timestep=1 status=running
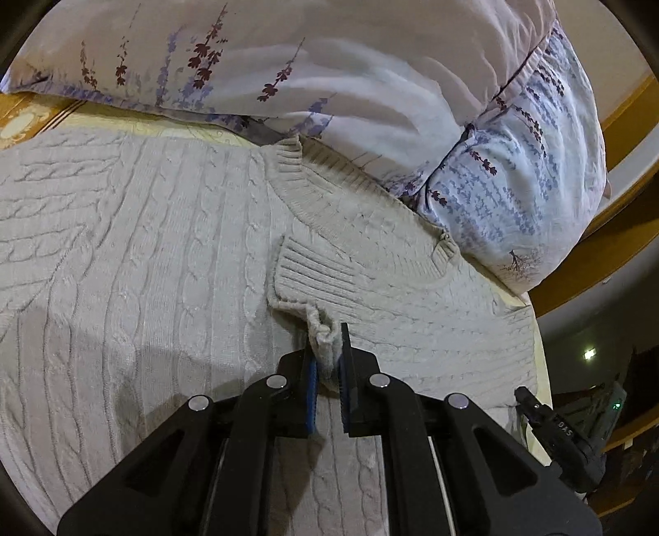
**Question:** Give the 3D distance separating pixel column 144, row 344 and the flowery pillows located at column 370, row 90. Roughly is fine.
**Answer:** about 0.20 m

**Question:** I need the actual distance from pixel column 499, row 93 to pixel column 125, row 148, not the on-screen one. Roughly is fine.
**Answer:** about 0.34 m

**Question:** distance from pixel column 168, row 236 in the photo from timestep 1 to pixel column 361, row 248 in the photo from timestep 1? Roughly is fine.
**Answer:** about 0.13 m

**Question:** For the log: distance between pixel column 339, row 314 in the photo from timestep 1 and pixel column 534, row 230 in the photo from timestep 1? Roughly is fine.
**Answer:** about 0.30 m

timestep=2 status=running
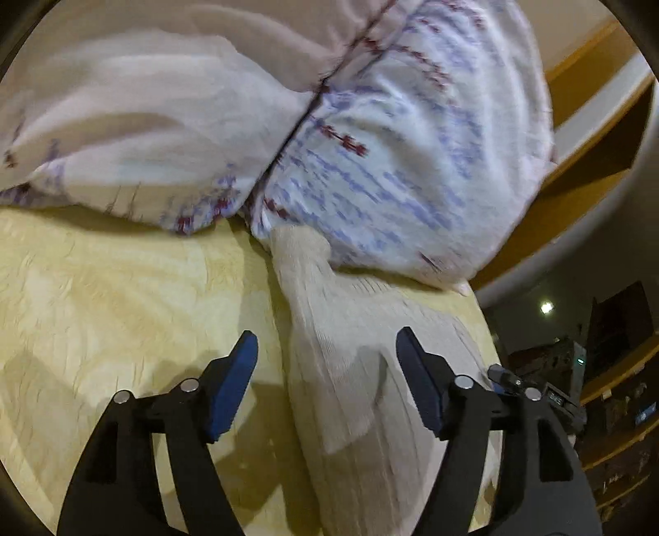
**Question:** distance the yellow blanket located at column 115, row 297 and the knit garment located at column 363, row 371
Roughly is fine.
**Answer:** about 0.15 m

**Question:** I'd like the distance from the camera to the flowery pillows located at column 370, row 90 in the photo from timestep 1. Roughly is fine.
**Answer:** about 0.15 m

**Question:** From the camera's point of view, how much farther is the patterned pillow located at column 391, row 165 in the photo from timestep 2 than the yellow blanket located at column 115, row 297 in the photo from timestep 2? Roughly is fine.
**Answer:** about 0.06 m

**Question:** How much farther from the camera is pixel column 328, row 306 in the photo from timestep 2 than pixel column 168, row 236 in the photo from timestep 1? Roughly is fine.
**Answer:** 0.06 m

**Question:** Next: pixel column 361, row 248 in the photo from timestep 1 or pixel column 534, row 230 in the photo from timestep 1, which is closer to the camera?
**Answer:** pixel column 361, row 248 in the photo from timestep 1

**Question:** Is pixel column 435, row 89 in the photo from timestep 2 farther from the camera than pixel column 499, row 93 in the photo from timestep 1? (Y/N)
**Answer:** N

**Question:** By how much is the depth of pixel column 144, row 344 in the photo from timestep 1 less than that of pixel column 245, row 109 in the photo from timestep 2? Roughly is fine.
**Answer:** 0.04 m

